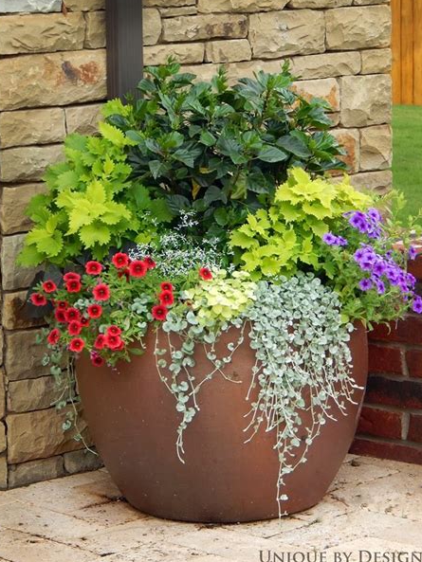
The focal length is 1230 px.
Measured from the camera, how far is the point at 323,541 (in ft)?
11.2

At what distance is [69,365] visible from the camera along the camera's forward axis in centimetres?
397

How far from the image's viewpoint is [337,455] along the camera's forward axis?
368 cm

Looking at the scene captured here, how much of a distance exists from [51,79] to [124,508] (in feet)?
4.42

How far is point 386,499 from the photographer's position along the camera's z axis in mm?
3771

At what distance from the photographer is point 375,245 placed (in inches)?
144

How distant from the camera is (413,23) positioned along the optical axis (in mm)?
6461

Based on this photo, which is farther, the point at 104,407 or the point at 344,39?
the point at 344,39

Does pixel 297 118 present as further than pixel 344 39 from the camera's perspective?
No

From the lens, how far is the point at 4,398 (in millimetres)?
3881

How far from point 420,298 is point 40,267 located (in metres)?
1.19

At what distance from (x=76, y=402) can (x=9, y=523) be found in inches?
22.1

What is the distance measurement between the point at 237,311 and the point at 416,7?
137 inches

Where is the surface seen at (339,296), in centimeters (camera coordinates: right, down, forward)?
(38, 4, 360)

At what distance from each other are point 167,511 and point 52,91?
1346mm

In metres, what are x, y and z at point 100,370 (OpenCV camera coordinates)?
(-0.32, 0.26, 3.56)

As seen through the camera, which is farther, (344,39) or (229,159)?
(344,39)

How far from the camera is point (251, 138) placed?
3.56 metres

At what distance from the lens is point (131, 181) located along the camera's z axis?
12.3ft

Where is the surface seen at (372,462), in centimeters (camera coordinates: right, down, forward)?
(55, 62, 419)

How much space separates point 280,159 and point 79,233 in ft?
2.07
